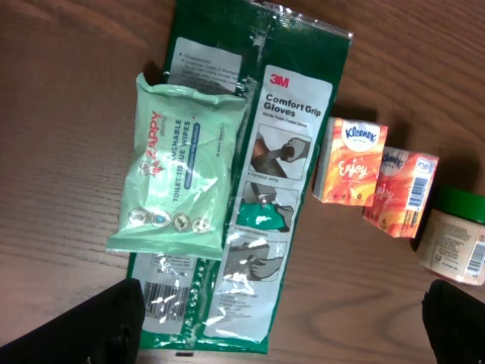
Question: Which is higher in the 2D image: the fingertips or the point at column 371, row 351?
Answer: The fingertips are higher in the 2D image.

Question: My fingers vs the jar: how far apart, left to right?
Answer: 171 mm to the right, roughly.

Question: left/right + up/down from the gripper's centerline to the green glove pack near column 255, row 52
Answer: Slide 21 mm to the left and 51 mm up.

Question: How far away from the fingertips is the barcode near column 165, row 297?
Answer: Looks like 213 mm.

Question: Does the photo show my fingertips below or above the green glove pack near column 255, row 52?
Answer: In the photo, the fingertips are below the green glove pack near column 255, row 52.

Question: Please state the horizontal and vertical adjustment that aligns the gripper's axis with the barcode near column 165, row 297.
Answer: The sideways and vertical offset from the gripper's axis to the barcode near column 165, row 297 is 98 mm to the left and 135 mm down.

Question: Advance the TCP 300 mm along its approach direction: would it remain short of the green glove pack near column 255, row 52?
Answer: No

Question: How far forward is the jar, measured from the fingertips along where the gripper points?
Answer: 183 mm along the approach axis.

